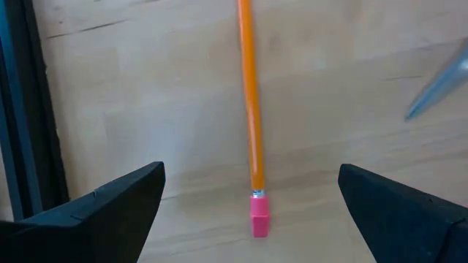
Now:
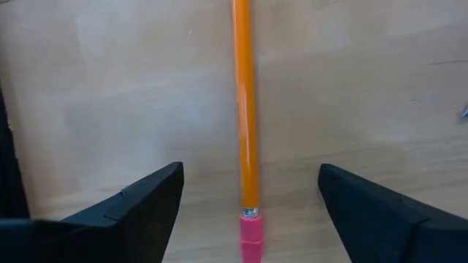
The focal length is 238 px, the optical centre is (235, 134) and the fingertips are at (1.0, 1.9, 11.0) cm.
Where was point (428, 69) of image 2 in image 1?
[383, 85]
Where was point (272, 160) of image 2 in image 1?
[275, 152]
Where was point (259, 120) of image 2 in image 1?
[263, 123]
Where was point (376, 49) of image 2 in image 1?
[346, 70]
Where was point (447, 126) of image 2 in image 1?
[397, 124]
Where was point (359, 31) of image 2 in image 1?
[334, 57]
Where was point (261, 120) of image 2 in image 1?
[264, 123]
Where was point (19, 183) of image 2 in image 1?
[63, 180]
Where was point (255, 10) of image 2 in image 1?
[258, 42]
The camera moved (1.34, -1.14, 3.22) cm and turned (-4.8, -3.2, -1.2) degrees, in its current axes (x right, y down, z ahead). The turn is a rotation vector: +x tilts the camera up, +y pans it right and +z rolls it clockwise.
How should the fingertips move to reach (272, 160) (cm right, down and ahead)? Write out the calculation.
In image 1: (275, 152)
Lens distortion: small
Without the rotation = (275, 152) rotated by (4.8, 3.2, 1.2) degrees = (288, 133)
Shift in y = 133 − 160 = -27 px
Pixels from centre = 133 − 134 = -1 px
Depth = (focal length × move down − pixels from centre × move ahead) ÷ shift = (238 × (-1.14) − (-1) × 3.22) ÷ (-27) = (-271.32 − (-3.22)) ÷ (-27) = -268.1 ÷ (-27) = 9.9 cm
Right of the camera = (x − centre x) × depth ÷ focal length = (272 − 235) × 9.9 ÷ 238 = 1.5 cm
Down from the camera = (y − centre y) × depth ÷ focal length = (160 − 134) × 9.9 ÷ 238 = 1.1 cm
From the fingertips = (right, down, depth) − fingertips = (1.5, 1.1, 9.9) − (1.0, 1.9, 11.0) = (0.5, -0.8, -1.1) cm
Would the fingertips close on that exact spot? maybe
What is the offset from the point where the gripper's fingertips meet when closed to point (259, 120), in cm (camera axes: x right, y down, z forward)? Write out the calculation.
In image 1: (263, 123)
Lens distortion: small
Without the rotation = (263, 123) rotated by (4.8, 3.2, 1.2) degrees = (277, 103)
Shift in x = 277 − 259 = 18 px
Pixels from centre = 277 − 235 = 42 px
Depth = (focal length × move right − pixels from centre × move ahead) ÷ shift = (238 × 1.34 − 42 × 3.22) ÷ 18 = (318.92 − 135.24) ÷ 18 = 183.68 ÷ 18 = 10.2 cm
Right of the camera = (x − centre x) × depth ÷ focal length = (259 − 235) × 10.2 ÷ 238 = 1.0 cm
Down from the camera = (y − centre y) × depth ÷ focal length = (120 − 134) × 10.2 ÷ 238 = -0.6 cm
From the fingertips = (right, down, depth) − fingertips = (1.0, -0.6, 10.2) − (1.0, 1.9, 11.0) = (0.0, -2.5, -0.8) cm
Would the fingertips close on that exact spot? no
